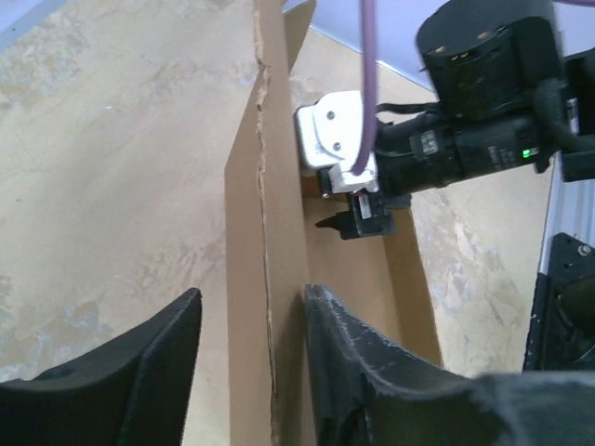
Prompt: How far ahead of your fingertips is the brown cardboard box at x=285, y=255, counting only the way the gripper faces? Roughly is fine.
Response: 13 mm

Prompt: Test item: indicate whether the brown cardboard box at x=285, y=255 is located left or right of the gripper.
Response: Right

